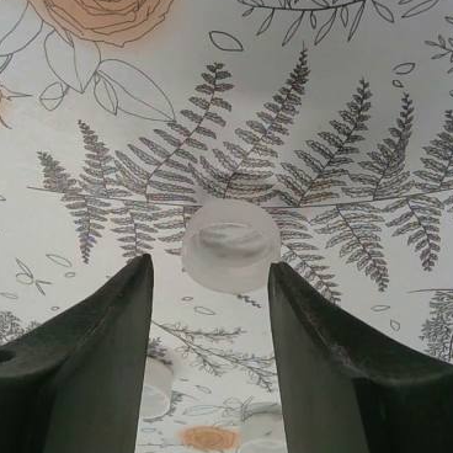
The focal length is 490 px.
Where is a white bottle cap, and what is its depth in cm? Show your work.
Location: (233, 238)
Opposite edges: (183, 236), (280, 256)
Size in pixels = sqrt((280 - 183)**2 + (256 - 236)**2) = 99 px
True size ~ 3.4 cm
Depth = focal length * true size / size in pixels = 490 * 3.4 / 99 = 16.8 cm
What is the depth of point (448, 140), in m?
0.14
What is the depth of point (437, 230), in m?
0.16
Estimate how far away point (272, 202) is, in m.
0.16
